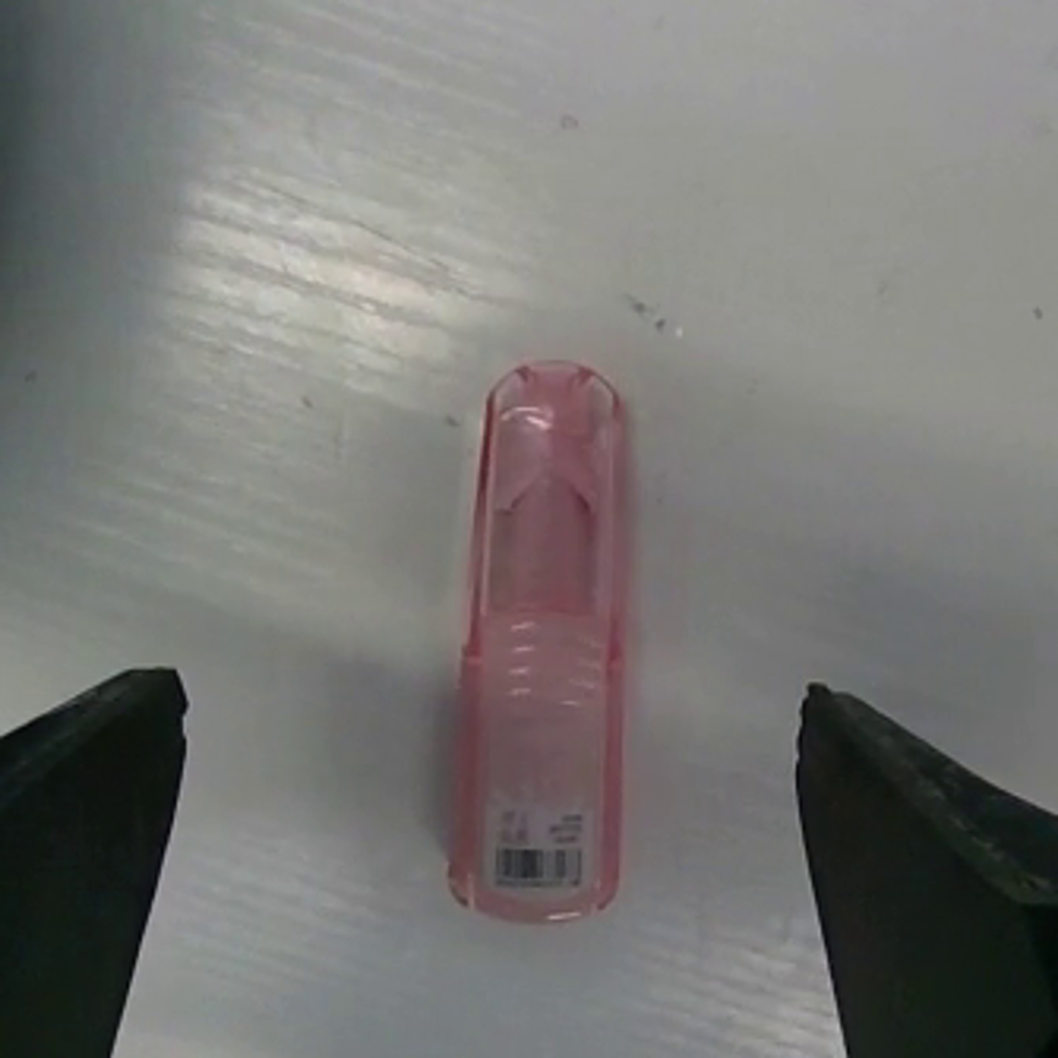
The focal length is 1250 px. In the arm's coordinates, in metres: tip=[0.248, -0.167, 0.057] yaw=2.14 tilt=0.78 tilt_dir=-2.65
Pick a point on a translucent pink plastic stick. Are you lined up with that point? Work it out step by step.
Translucent pink plastic stick: pixel (547, 576)
Going straight down, the gripper lands at: (470, 654)
Gap right in the picture ≈ 0.012 m
Gap up in the picture ≈ 0.011 m
Picture right, in the arm's axes = (cos(yaw), sin(yaw)) = (cos(2.14), sin(2.14)) = (-0.539, 0.842)
Picture up, in the arm's axes = (-sin(yaw), cos(yaw)) = (-0.842, -0.539)
Move = gap right × picture right + gap up × picture up = 0.012 × (-0.539, 0.842) + 0.011 × (-0.842, -0.539) = (-0.016, 0.004) m
Goal = tip + move = (0.248, -0.167) + (-0.016, 0.004) = (0.232, -0.163) m
Length of the move = √((-0.016)² + 0.004²) = 0.016 m
Lined up (within 0.02 m)? 0.016 < 0.02, so yes
